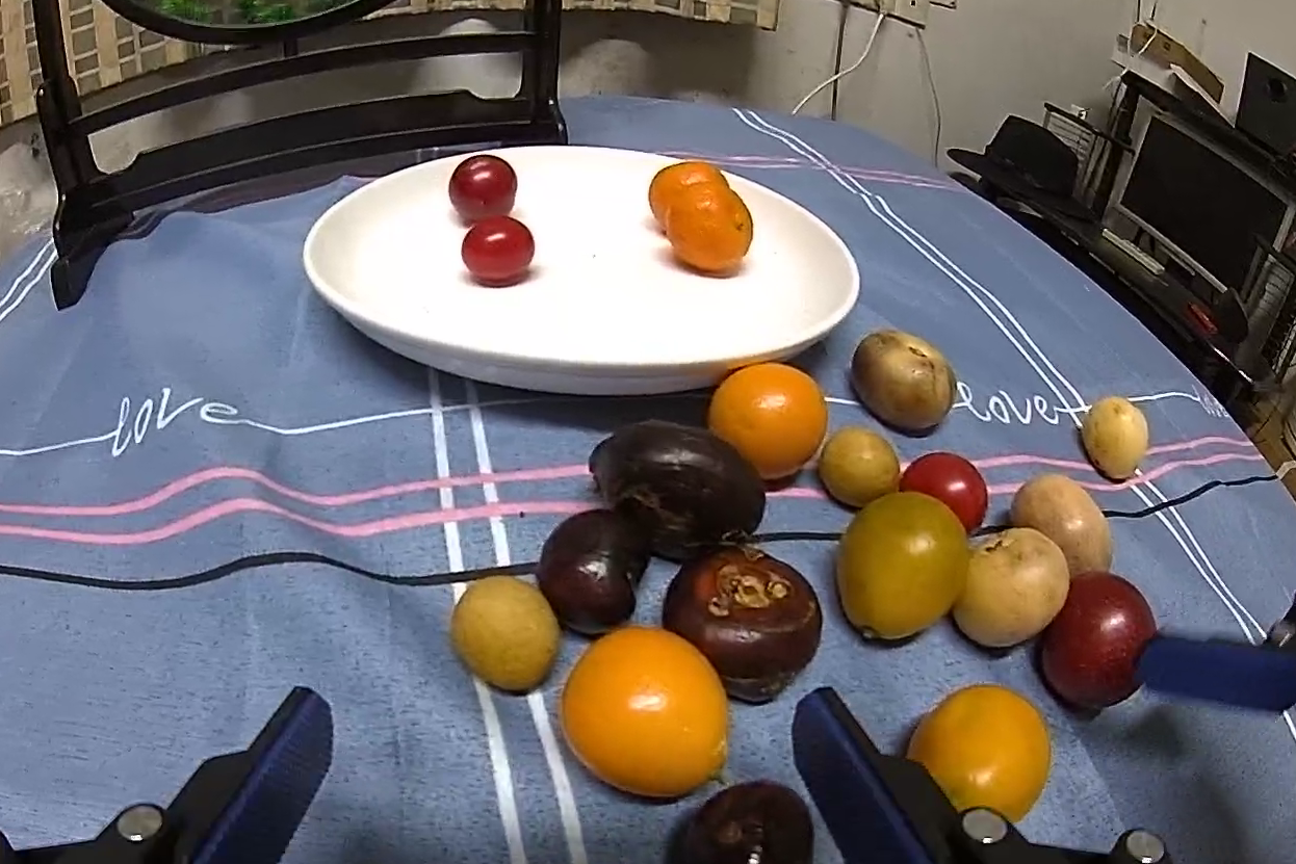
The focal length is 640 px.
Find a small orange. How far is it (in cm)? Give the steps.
Position in the image: (643, 704)
Edge pixels: (561, 712), (727, 712)
Apparent size = 727 - 561 = 166 px
True size ≈ 3.5 cm
Depth = focal length * true size / apparent size = 640 * 3.5 / 166 = 13.5 cm
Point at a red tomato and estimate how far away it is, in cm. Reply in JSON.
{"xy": [950, 479], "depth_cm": 17.9}
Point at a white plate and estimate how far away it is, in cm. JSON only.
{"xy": [608, 315], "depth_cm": 26.4}
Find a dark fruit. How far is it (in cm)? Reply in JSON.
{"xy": [742, 605], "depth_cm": 15.2}
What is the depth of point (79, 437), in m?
0.210
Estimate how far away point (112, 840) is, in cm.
6.1
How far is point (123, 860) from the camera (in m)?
0.058
